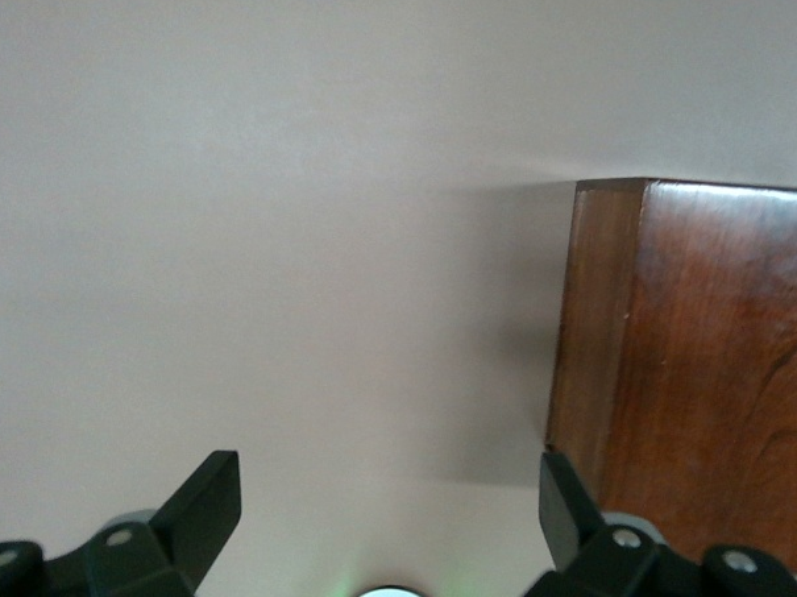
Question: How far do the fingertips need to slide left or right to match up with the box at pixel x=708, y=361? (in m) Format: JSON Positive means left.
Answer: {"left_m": -0.250}

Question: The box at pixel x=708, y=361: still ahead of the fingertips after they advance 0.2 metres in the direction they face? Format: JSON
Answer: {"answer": true}

